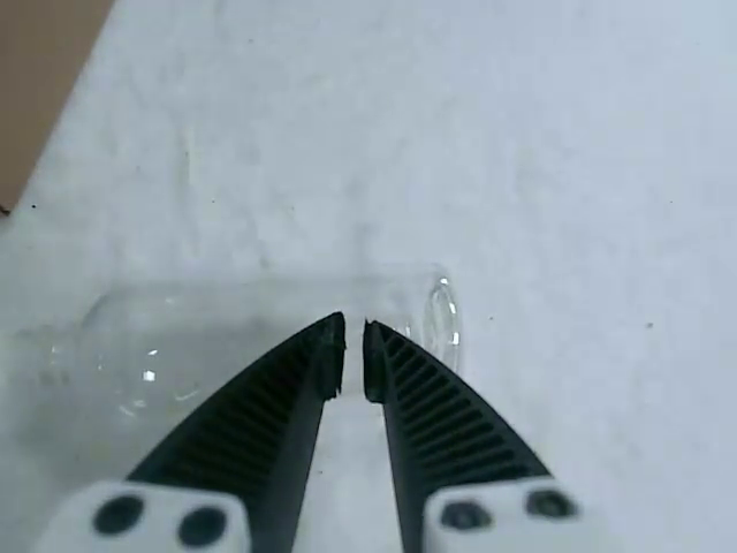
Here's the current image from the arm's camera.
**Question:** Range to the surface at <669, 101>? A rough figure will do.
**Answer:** It's about 24 centimeters away.

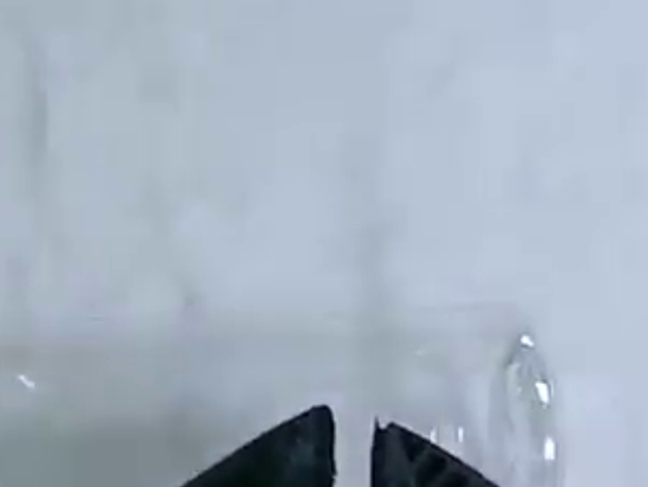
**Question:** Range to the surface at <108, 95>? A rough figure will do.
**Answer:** It's about 22 centimeters away.

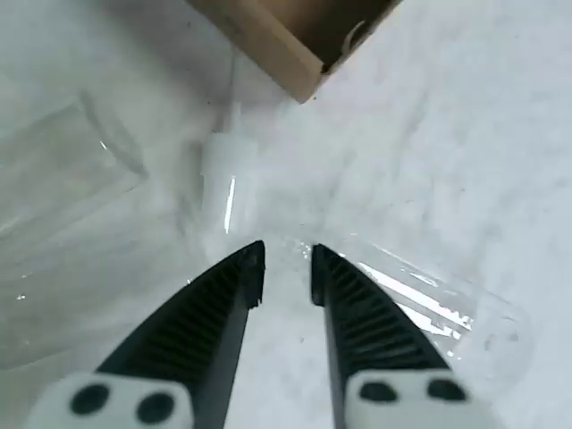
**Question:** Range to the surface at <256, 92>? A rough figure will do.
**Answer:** It's about 20 centimeters away.

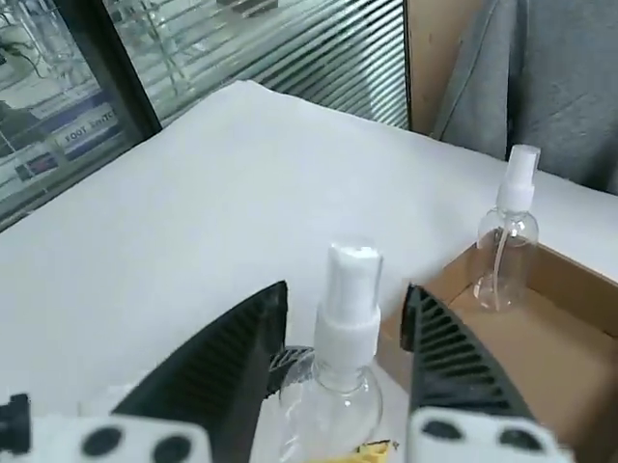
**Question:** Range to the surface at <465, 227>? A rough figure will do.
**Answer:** It's about 47 centimeters away.

